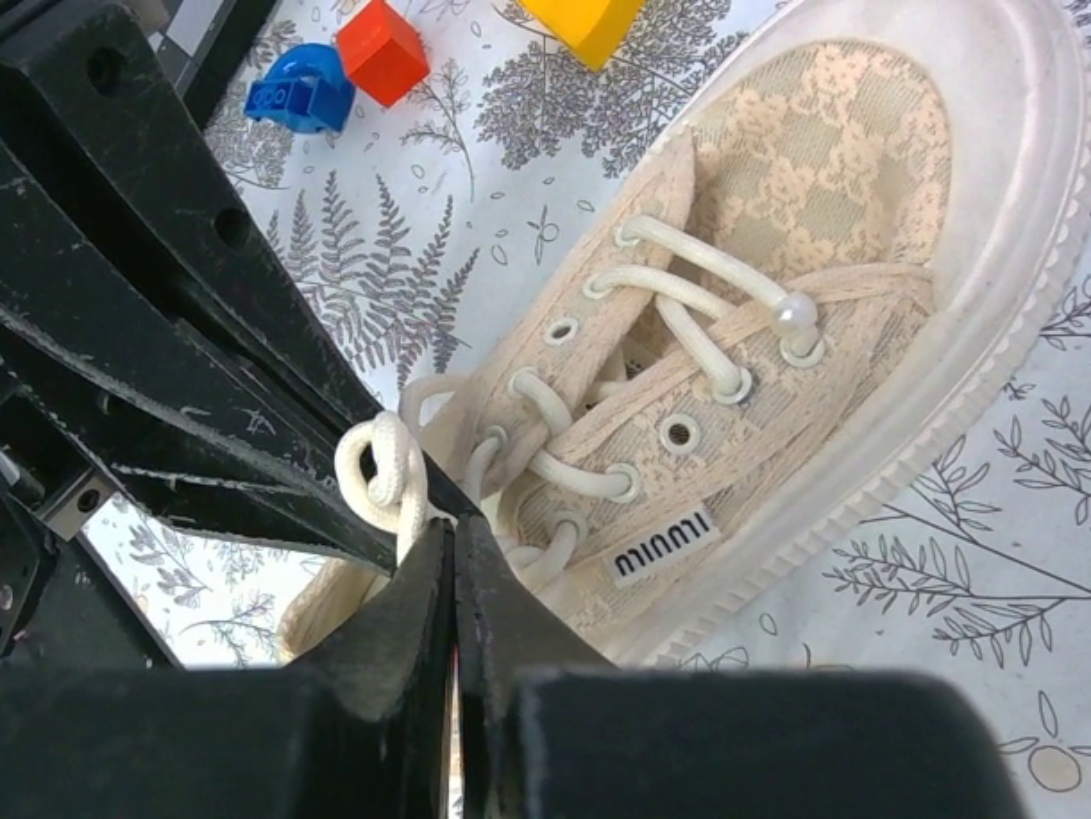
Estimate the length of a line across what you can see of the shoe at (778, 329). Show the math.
True span ≈ 10.0 cm
Edges: (627, 177), (919, 472)
Span in the image = √((919 - 627)² + (472 - 177)²) = 415 px
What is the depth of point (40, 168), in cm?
13.0
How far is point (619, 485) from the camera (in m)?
0.170
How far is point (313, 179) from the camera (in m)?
0.347
